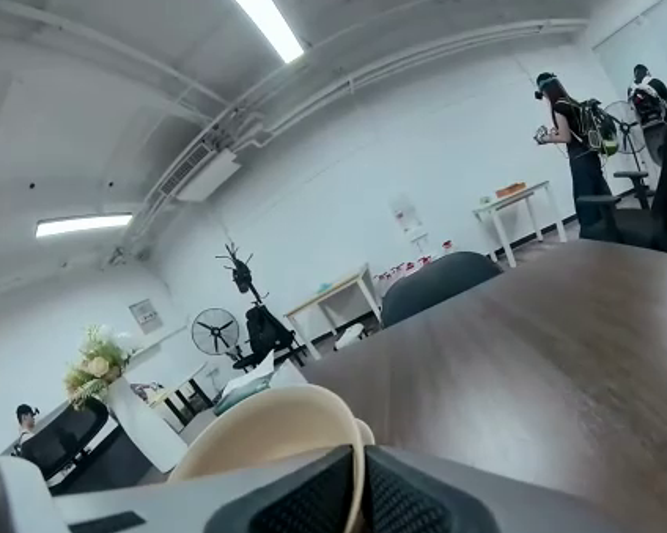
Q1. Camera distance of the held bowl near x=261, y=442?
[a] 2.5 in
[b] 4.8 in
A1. b

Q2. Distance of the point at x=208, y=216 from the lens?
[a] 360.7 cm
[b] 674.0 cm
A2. a

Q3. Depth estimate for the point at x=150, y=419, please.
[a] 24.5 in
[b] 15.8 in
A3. b

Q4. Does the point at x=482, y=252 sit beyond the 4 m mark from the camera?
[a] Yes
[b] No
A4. b

